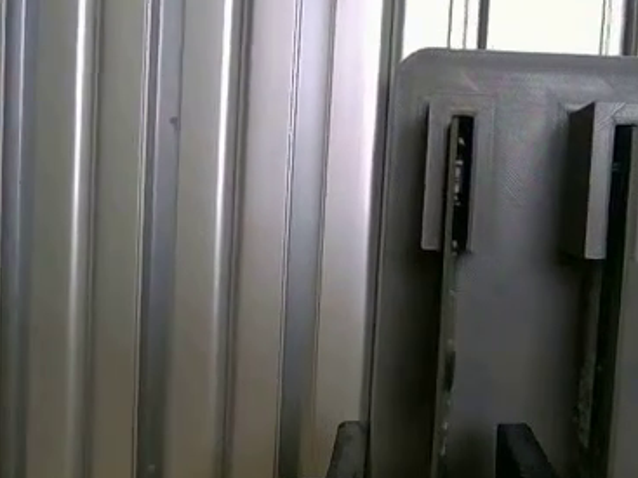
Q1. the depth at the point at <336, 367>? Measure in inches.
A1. 7.4 in

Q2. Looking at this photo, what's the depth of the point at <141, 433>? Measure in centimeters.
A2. 19.8 cm

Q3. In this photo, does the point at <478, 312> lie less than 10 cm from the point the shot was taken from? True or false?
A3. false

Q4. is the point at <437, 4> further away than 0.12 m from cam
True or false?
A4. true

